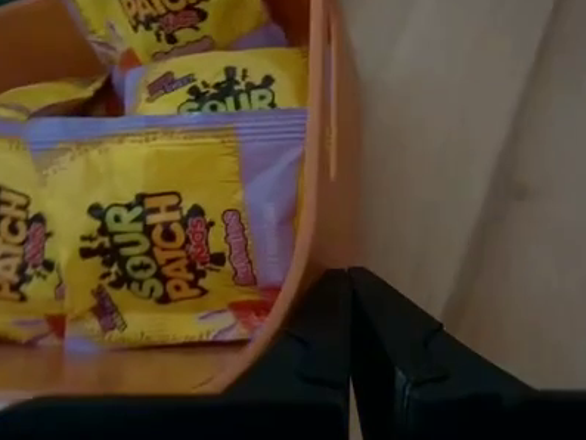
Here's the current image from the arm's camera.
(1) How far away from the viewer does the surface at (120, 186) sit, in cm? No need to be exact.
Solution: 13
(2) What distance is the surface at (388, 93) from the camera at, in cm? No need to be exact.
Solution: 17
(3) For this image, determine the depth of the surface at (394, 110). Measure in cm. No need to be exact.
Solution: 17
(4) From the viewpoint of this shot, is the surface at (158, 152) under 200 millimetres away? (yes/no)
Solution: Yes.
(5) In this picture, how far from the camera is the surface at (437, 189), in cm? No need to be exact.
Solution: 16
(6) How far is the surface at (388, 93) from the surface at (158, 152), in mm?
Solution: 88
